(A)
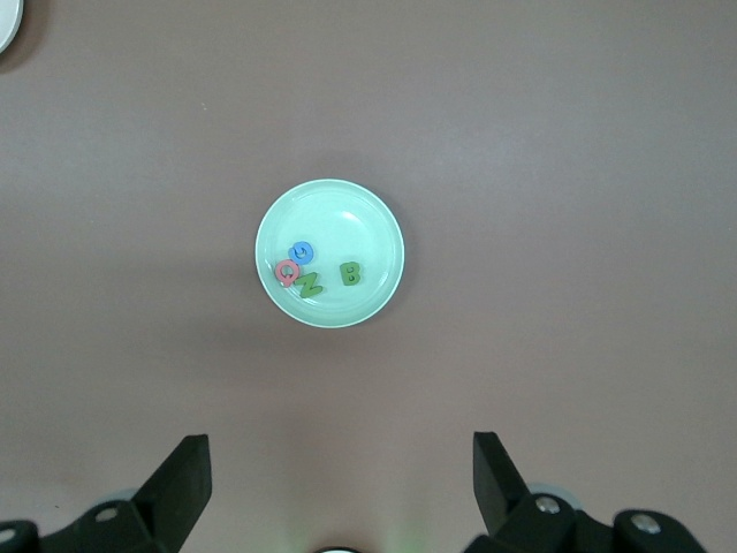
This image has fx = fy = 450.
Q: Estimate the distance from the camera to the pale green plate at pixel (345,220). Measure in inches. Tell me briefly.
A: Looks like 23.8 in.
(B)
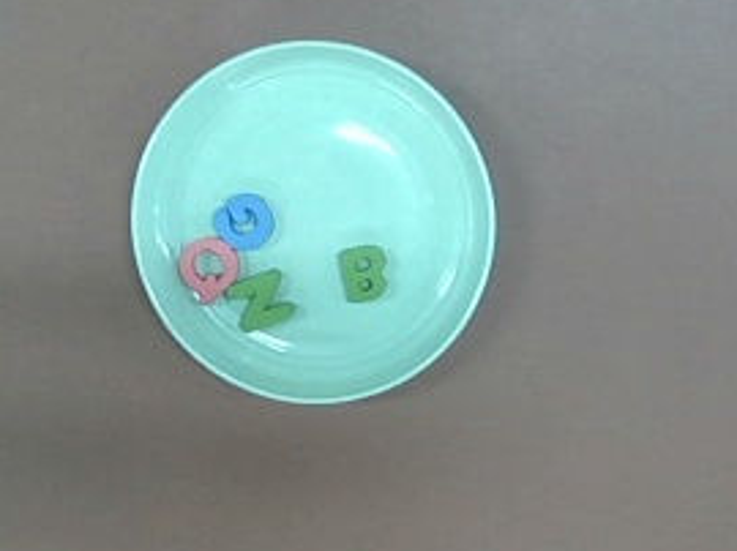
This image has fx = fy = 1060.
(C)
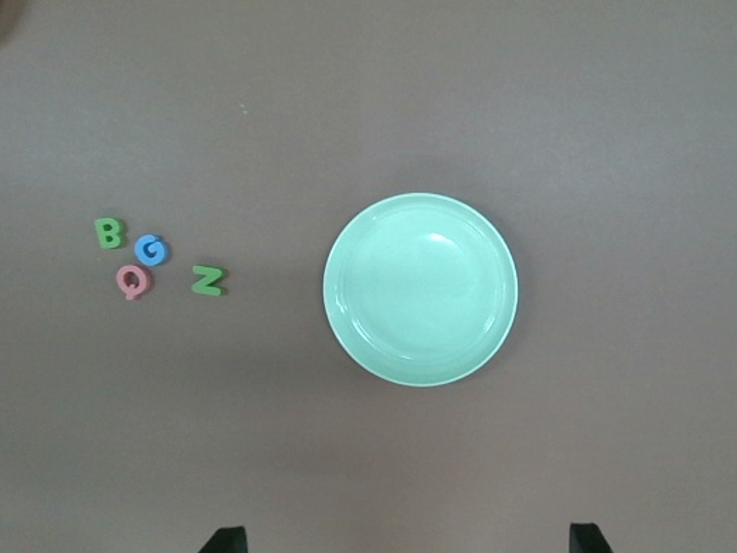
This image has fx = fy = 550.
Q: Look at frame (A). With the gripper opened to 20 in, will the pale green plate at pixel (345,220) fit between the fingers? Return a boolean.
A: true
